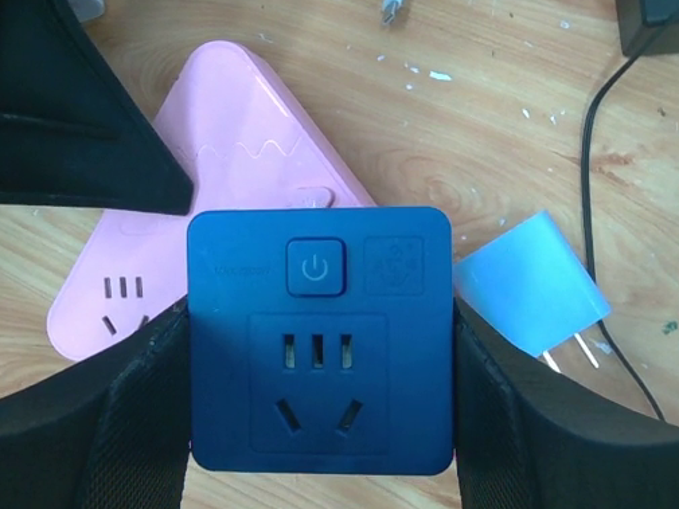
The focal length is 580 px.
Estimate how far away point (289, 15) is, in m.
0.255
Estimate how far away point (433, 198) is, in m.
0.235
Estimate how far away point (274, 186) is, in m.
0.202
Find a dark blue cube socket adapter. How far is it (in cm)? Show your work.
Position in the image: (320, 289)
Endpoints: (320, 210), (320, 473)
Apparent size = 473 - 210 = 263 px
Physical size ≈ 5.6 cm
Depth = focal length * physical size / apparent size = 580 * 5.6 / 263 = 12.3 cm
